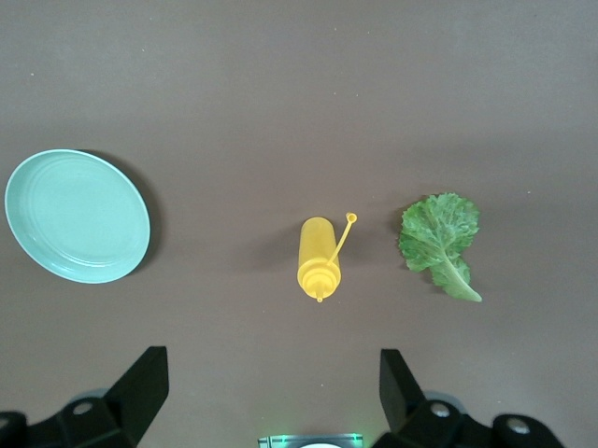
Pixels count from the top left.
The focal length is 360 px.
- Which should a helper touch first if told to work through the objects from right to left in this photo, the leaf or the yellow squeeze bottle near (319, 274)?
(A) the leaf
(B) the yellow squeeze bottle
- (A)
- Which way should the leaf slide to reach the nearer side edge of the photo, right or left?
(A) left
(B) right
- (B)
